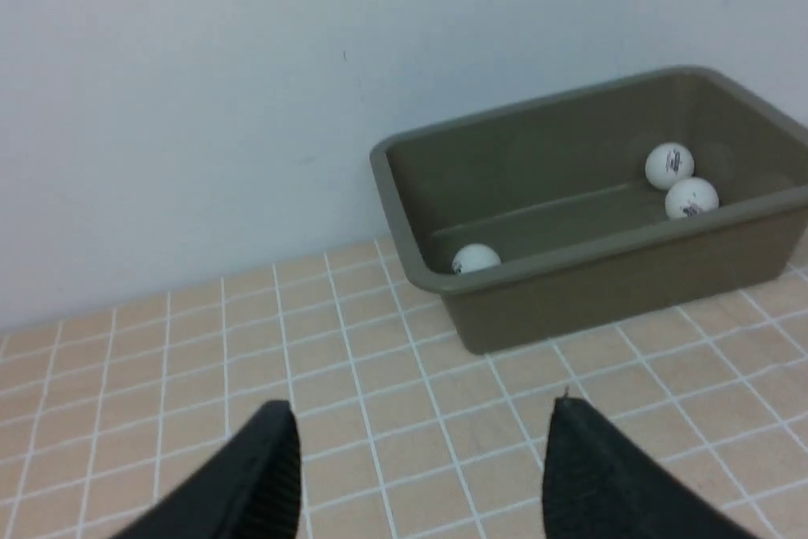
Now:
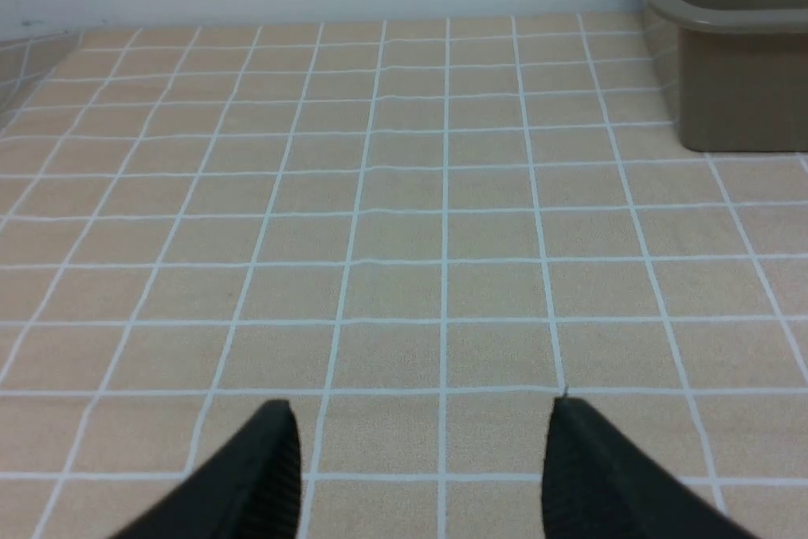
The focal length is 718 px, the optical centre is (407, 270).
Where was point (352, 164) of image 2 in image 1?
[218, 433]
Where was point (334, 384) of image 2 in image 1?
out of view
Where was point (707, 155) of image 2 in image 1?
[487, 355]
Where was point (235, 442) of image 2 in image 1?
on the gripper
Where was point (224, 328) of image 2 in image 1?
out of view
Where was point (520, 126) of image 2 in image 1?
[347, 360]
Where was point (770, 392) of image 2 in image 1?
out of view
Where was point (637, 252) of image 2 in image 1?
[449, 460]
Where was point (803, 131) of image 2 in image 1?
[546, 326]
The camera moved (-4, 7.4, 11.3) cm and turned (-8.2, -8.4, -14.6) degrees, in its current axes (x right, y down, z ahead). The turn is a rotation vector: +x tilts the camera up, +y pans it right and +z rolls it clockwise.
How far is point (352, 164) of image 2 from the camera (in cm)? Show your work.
In image 1: (218, 433)
Lens distortion: small
Corrected for the turn = (218, 433) rotated by (8.2, 8.4, 14.6) degrees = (308, 288)
Disparity in y = 288 − 164 = 124 px
Pixels from centre = 288 − 270 = 18 px
Depth = (focal length × move down − pixels from centre × move ahead) ÷ disparity = (718 × 7.4 − 18 × 11.3) ÷ 124 = (5313.2 − 203.4) ÷ 124 = 5109.8 ÷ 124 = 41.2 cm
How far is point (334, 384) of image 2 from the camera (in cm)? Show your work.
In image 1: out of view, so can't triangulate
Estimated depth ≈ 29.8 cm
